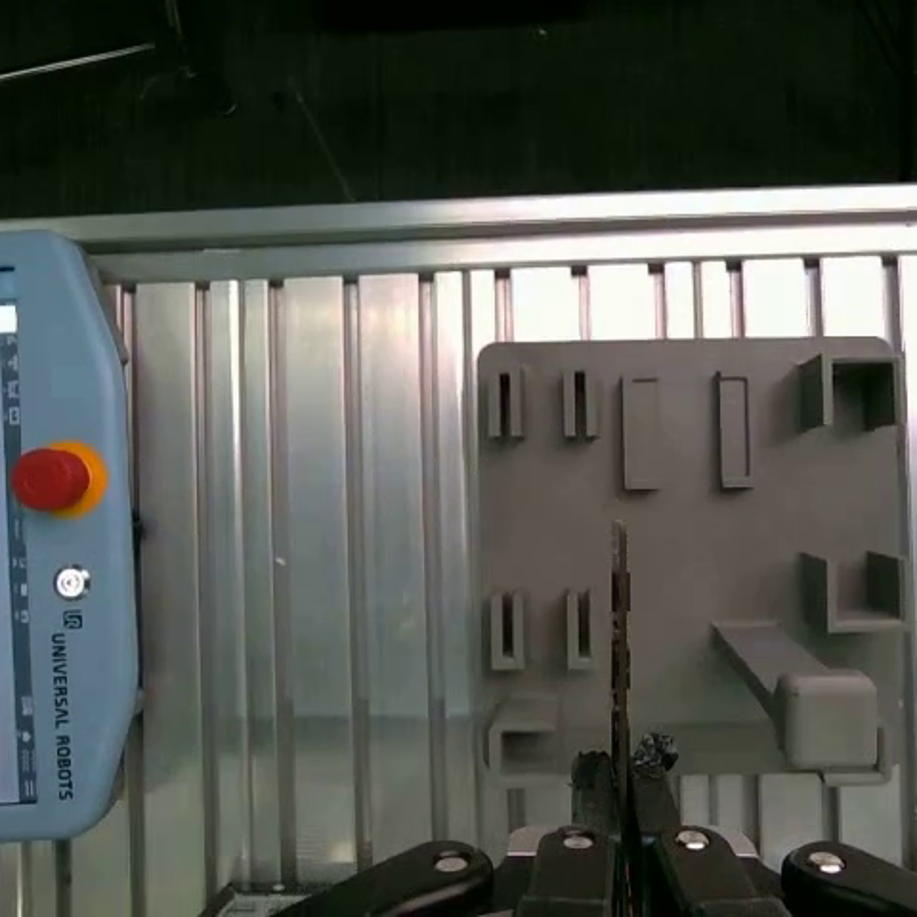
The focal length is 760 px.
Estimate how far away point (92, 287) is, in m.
0.37
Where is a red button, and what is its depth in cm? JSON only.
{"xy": [50, 478], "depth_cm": 34.0}
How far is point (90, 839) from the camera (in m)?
0.39
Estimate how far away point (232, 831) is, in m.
0.39
